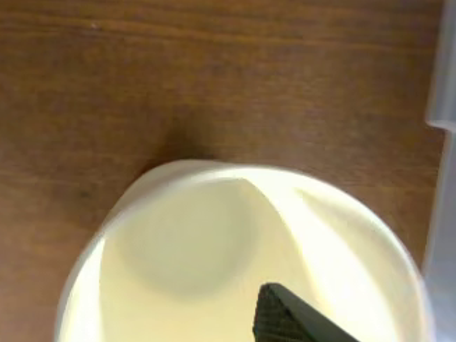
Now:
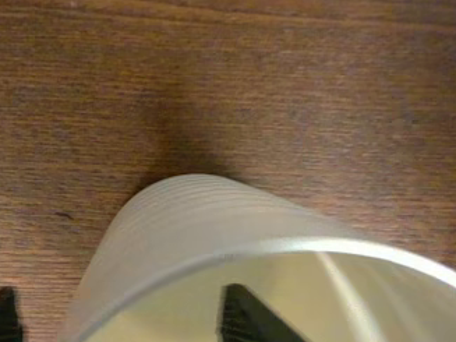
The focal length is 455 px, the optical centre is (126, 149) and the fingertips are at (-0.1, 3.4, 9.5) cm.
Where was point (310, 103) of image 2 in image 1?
[281, 106]
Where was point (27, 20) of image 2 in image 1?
[56, 38]
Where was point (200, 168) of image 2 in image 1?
[193, 156]
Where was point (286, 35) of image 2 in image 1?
[261, 52]
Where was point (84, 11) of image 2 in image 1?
[102, 32]
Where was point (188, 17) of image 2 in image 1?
[184, 37]
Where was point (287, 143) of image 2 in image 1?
[264, 137]
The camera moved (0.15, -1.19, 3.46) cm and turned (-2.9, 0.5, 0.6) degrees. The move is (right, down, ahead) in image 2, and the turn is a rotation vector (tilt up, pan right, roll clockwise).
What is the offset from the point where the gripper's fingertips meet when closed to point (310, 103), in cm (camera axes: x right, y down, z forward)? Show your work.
Same point in image 1: (281, 106)
Lens distortion: small
Without the rotation = (281, 106) rotated by (2.9, -0.5, -0.6) degrees = (277, 81)
Disparity in x = 277 - 310 = -33 px
Pixels from centre = 277 - 126 = 151 px
Depth = (focal length * move right - pixels from centre * move ahead) / disparity = (455 * 0.15 - 151 * 3.46) / (-33) = (68.25 - 522.46) / (-33) = -454.21 / (-33) = 13.8 cm
Right of the camera = (x - centre x) * depth / focal length = (310 - 126) * 13.8 / 455 = 5.6 cm
Down from the camera = (y - centre y) * depth / focal length = (103 - 149) * 13.8 / 455 = -1.4 cm
From the fingertips = (right, down, depth) - fingertips = (5.6, -1.4, 13.8) - (-0.1, 3.4, 9.5) = (5.7, -4.8, 4.3) cm
Between the fingers? no
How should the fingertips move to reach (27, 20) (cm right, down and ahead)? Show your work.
Same point in image 1: (56, 38)
Lens distortion: small
Without the rotation = (56, 38) rotated by (2.9, -0.5, -0.6) degrees = (50, 14)
Disparity in x = 50 - 27 = 23 px
Pixels from centre = 50 - 126 = -76 px
Depth = (focal length * move right - pixels from centre * move ahead) / disparity = (455 * 0.15 - (-76) * 3.46) / 23 = (68.25 - (-262.96)) / 23 = 331.21 / 23 = 14.4 cm
Right of the camera = (x - centre x) * depth / focal length = (27 - 126) * 14.4 / 455 = -3.1 cm
Down from the camera = (y - centre y) * depth / focal length = (20 - 149) * 14.4 / 455 = -4.1 cm
From the fingertips = (right, down, depth) - fingertips = (-3.1, -4.1, 14.4) - (-0.1, 3.4, 9.5) = (-3.0, -7.5, 4.9) cm
Between the fingers? no
